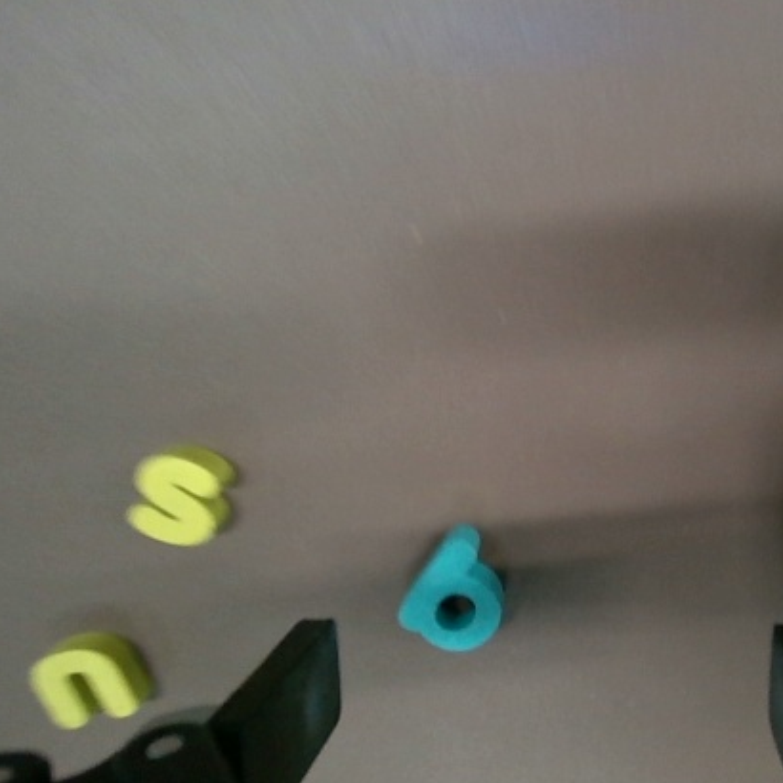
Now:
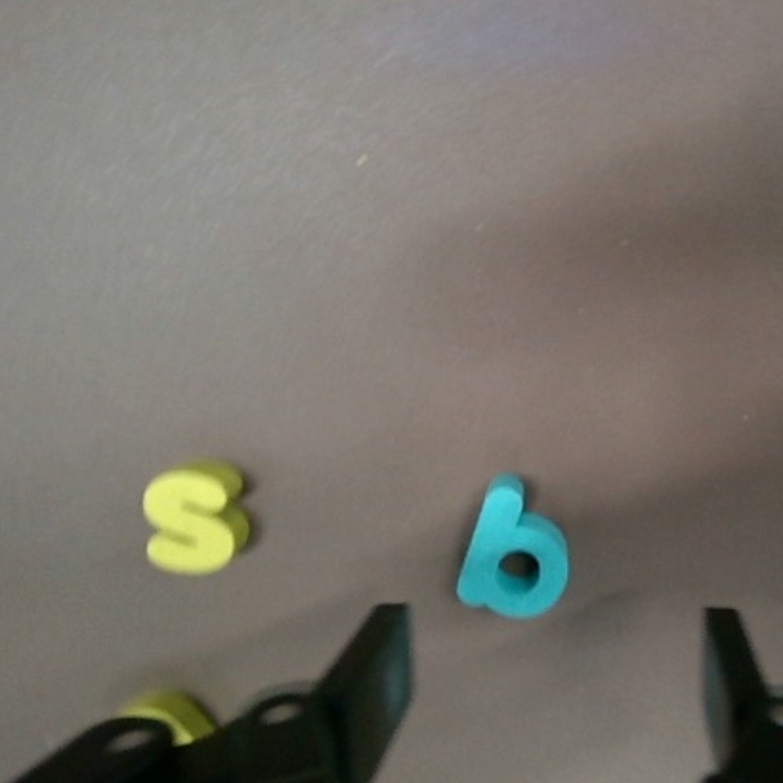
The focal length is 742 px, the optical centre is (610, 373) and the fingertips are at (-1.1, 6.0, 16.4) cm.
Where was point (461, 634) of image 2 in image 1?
[394, 652]
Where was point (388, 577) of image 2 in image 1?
[342, 580]
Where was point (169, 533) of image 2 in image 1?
[154, 504]
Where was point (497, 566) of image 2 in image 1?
[438, 602]
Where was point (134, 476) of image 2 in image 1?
[135, 444]
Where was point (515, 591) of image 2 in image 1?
[448, 626]
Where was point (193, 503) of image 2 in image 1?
[183, 487]
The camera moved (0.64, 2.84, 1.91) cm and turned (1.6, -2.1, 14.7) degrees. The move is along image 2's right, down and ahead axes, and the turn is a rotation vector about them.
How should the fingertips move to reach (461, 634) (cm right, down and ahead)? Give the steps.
In image 1: (394, 652)
Lens distortion: small
Without the rotation = (394, 652) rotated by (-1.6, 2.1, -14.7) degrees = (501, 716)
Disparity in y = 716 − 634 = 82 px
Pixels from centre = 716 − 373 = 343 px
Depth = (focal length × move down − pixels from centre × move ahead) ÷ disparity = (742 × 2.84 − 343 × 1.91) ÷ 82 = (2107.28 − 655.13) ÷ 82 = 1452.15 ÷ 82 = 17.7 cm
Right of the camera = (x − centre x) × depth ÷ focal length = (461 − 610) × 17.7 ÷ 742 = -3.6 cm
Down from the camera = (y − centre y) × depth ÷ focal length = (634 − 373) × 17.7 ÷ 742 = 6.2 cm
From the fingertips = (right, down, depth) − fingertips = (-3.6, 6.2, 17.7) − (-1.1, 6.0, 16.4) = (-2.5, 0.2, 1.3) cm
Between the fingers? maybe
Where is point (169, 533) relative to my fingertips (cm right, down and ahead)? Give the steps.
In image 1: (154, 504)
Lens distortion: small
Without the rotation = (154, 504) rotated by (-1.6, 2.1, -14.7) degrees = (237, 629)
Disparity in y = 629 − 533 = 96 px
Pixels from centre = 629 − 373 = 256 px
Depth = (focal length × move down − pixels from centre × move ahead) ÷ disparity = (742 × 2.84 − 256 × 1.91) ÷ 96 = (2107.28 − 488.96) ÷ 96 = 1618.32 ÷ 96 = 16.9 cm
Right of the camera ≈ -10.2 cm
Down from the camera ≈ 3.7 cm
From the fingertips = (right, down, depth) − fingertips = (-10.2, 3.7, 16.9) − (-1.1, 6.0, 16.4) = (-9.1, -2.3, 0.5) cm
Between the fingers? no
